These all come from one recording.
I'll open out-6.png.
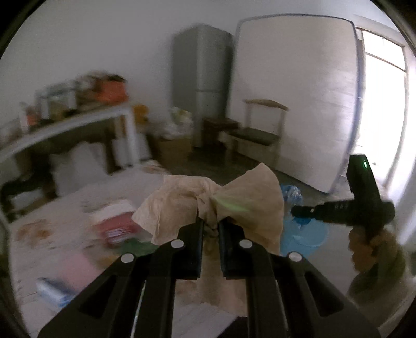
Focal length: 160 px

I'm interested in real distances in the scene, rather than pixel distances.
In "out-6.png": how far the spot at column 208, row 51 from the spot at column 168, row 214 The Euclidean distance from the spot at column 208, row 51 to the spot at column 168, row 214 measures 6.5 feet.
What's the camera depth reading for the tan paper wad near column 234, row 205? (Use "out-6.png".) Judging by eye, the tan paper wad near column 234, row 205 is 0.3 feet from the camera.
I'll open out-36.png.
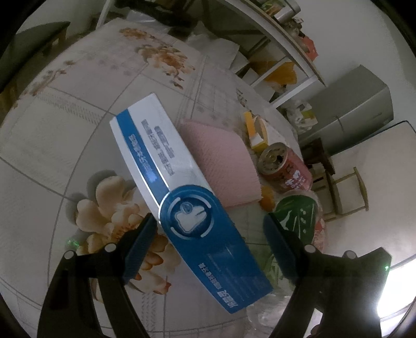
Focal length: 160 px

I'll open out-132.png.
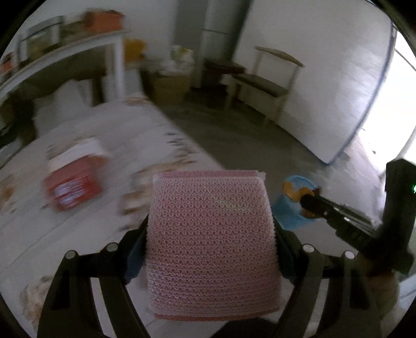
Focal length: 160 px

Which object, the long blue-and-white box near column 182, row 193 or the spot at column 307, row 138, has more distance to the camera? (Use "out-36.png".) For the long blue-and-white box near column 182, row 193 versus the spot at column 307, row 138, the deeper object is the spot at column 307, row 138.
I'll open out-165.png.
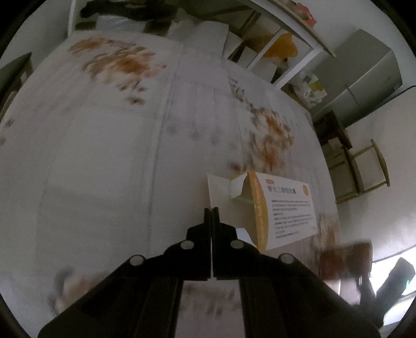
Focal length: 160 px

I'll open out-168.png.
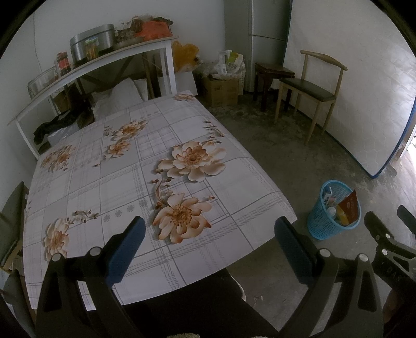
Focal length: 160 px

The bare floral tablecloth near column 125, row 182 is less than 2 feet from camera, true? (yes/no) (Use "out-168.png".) yes
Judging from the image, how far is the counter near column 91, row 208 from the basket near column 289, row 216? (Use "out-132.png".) From the counter near column 91, row 208 to the basket near column 289, row 216 it is 2.3 feet.
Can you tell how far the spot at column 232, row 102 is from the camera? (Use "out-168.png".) The distance between the lens and the spot at column 232, row 102 is 4.8 feet.
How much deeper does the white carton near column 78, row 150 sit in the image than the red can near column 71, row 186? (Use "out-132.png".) The white carton near column 78, row 150 is farther from the camera than the red can near column 71, row 186 by 0.2 feet.
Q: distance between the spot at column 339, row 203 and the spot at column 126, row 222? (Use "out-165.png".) A straight line from the spot at column 339, row 203 to the spot at column 126, row 222 would be 5.6 feet long.
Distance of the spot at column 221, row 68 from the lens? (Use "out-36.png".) The distance from the camera to the spot at column 221, row 68 is 1.2 feet.
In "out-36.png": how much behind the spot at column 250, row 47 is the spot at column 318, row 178 Along the viewing axis, the spot at column 318, row 178 lies beyond the spot at column 250, row 47 by 0.7 feet.
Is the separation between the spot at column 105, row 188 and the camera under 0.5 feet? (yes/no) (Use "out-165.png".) yes
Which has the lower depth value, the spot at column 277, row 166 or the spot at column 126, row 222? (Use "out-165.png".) Weighing the spot at column 277, row 166 against the spot at column 126, row 222 for camera distance, the nearer is the spot at column 126, row 222.
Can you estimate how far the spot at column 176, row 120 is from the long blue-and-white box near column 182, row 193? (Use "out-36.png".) A string stretched from the long blue-and-white box near column 182, row 193 to the spot at column 176, row 120 would measure 0.4 feet.
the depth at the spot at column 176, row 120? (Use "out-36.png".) The range from the camera to the spot at column 176, row 120 is 0.6 feet.
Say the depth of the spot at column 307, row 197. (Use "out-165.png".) The spot at column 307, row 197 lies at roughly 0.6 feet from the camera.
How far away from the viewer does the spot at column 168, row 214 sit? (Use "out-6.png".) From the lens, the spot at column 168, row 214 is about 0.4 feet away.
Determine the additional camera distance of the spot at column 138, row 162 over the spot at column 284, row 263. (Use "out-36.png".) The depth of the spot at column 138, row 162 minus the depth of the spot at column 284, row 263 comes out to 0.1 feet.
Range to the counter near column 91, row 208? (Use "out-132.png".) The distance between the lens and the counter near column 91, row 208 is 0.6 feet.
